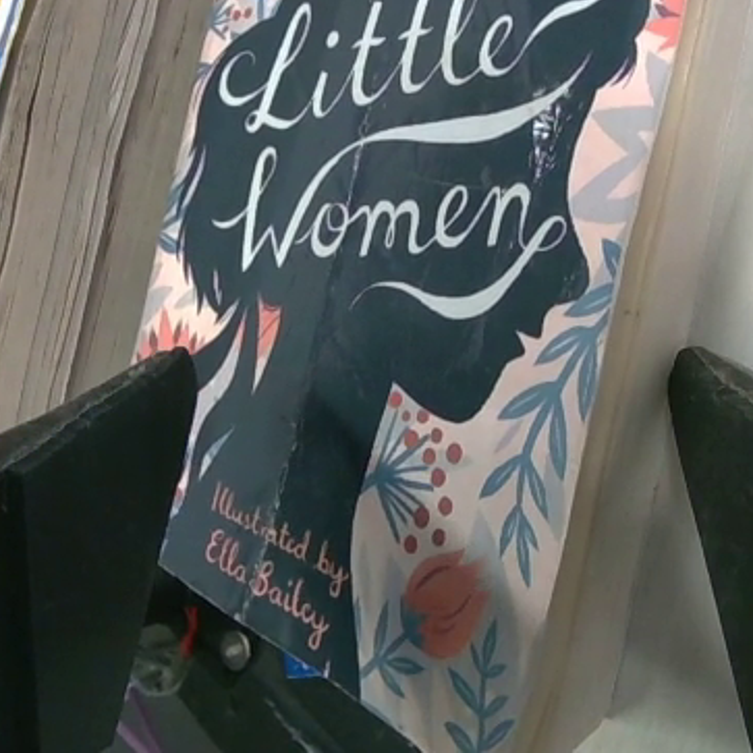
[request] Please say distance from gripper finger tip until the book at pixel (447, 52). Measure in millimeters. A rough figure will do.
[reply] About 60 mm.
